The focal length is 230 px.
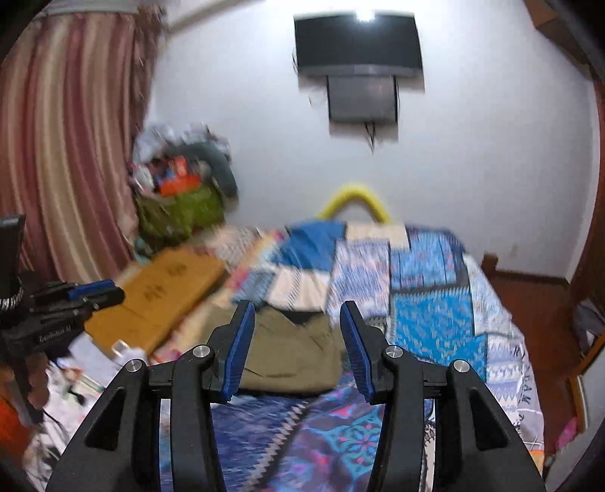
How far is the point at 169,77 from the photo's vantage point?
1353mm

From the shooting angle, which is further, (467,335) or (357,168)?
(357,168)

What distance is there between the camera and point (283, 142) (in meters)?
1.41

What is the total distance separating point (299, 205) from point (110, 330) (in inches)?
52.92

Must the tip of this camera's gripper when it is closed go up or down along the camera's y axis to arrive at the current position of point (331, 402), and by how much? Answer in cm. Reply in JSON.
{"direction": "down", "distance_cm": 18.2}

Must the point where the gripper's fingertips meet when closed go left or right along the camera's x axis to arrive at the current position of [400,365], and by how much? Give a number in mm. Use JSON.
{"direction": "right", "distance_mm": 35}

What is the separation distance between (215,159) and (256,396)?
1.49 m

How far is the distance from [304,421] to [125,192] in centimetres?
187.1

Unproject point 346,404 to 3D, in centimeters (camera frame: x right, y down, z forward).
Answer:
(7.5, 22.5, 28.3)

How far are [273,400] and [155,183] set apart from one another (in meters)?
1.63

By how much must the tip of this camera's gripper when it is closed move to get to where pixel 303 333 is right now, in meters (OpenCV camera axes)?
(0.015, 0.128, 0.316)

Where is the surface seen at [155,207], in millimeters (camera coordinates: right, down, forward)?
(-971, -301, 1399)

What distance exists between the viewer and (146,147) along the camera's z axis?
1448 mm

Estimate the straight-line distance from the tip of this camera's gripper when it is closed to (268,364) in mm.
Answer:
298

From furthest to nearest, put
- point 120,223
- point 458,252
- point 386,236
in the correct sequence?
point 120,223 → point 386,236 → point 458,252

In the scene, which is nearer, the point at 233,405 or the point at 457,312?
the point at 233,405

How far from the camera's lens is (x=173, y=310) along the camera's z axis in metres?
0.60

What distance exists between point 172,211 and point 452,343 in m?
1.57

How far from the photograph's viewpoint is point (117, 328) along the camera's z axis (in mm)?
509

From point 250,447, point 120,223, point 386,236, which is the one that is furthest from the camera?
point 120,223

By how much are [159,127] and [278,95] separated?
1.01 m

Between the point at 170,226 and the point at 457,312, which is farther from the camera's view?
the point at 170,226

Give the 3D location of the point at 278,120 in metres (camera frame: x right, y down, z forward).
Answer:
(-0.109, -0.844, 1.342)

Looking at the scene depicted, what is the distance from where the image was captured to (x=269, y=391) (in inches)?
13.18

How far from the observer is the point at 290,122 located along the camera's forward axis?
1.33 metres

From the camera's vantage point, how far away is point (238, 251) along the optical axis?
0.95m

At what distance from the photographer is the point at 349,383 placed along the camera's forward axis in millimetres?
301
